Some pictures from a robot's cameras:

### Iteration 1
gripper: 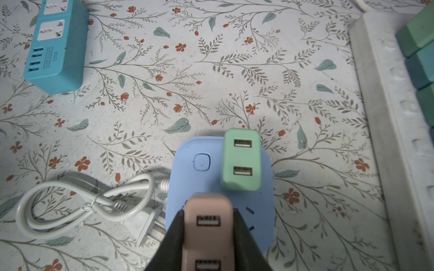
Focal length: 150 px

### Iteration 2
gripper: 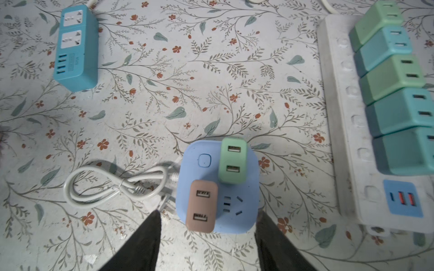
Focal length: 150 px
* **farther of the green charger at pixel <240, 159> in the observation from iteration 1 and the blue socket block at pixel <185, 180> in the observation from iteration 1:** The blue socket block.
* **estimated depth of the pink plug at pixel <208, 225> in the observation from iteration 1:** 0.080 m.
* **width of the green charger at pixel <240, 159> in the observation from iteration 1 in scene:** 0.026 m.
